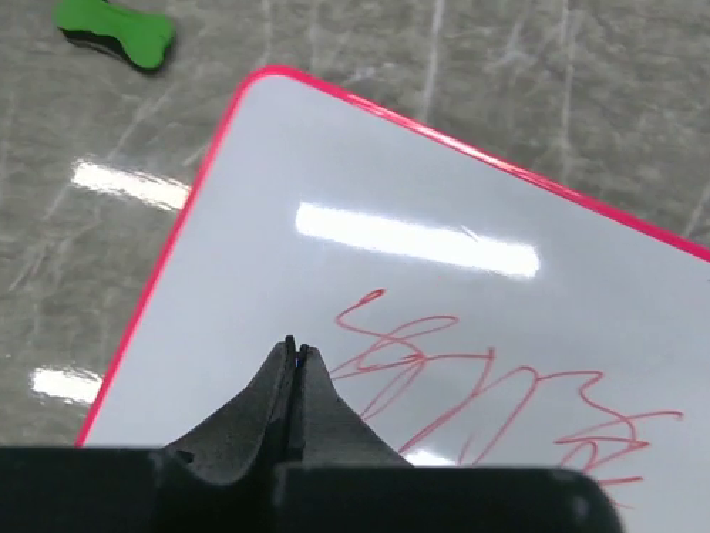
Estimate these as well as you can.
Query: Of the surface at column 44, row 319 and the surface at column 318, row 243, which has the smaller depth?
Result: surface at column 318, row 243
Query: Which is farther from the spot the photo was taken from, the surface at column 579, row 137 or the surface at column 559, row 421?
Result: surface at column 579, row 137
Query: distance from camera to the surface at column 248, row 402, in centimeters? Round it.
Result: 10
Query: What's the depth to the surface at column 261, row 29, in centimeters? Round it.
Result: 40
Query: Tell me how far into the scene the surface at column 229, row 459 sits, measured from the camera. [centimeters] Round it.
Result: 7
